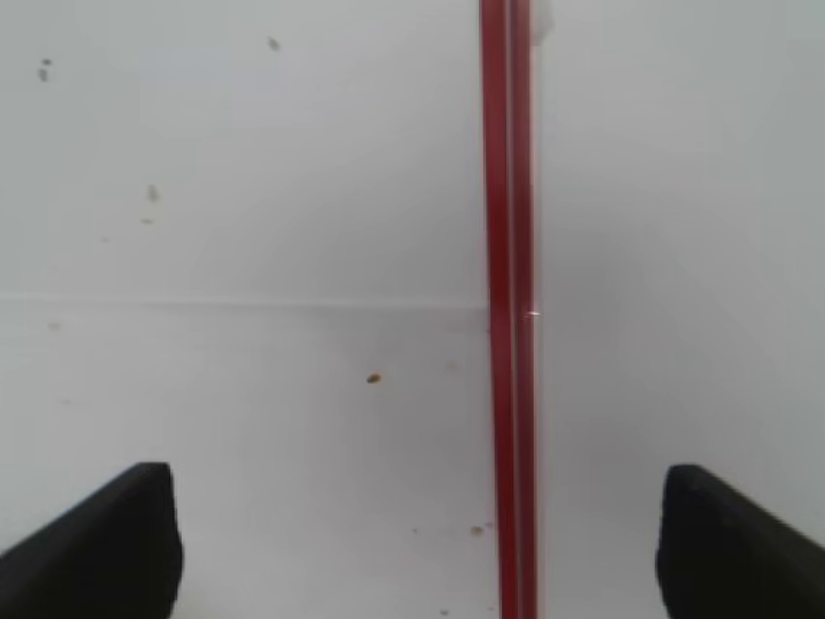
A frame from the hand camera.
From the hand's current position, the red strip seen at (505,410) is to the right.
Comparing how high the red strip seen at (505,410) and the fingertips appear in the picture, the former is higher.
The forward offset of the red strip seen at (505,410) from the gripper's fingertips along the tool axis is 60 mm.
